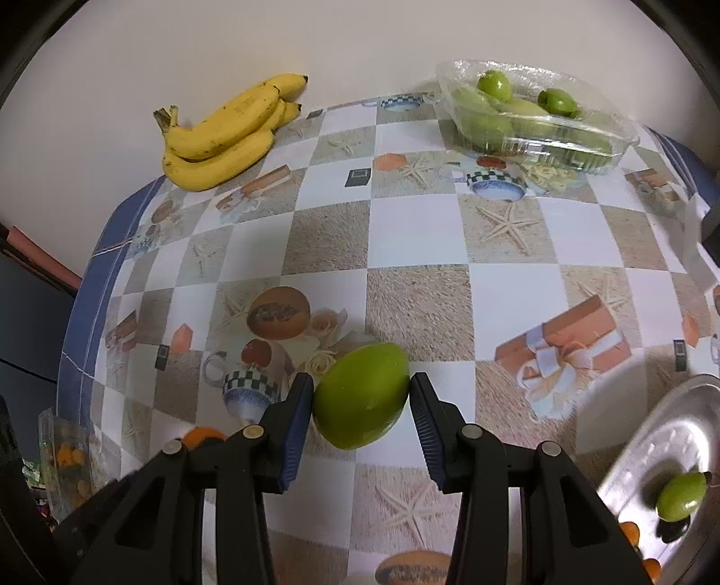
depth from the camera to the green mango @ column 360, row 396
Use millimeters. 108
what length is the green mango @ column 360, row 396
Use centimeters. 5.3
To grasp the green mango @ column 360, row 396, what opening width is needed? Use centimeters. 3.8
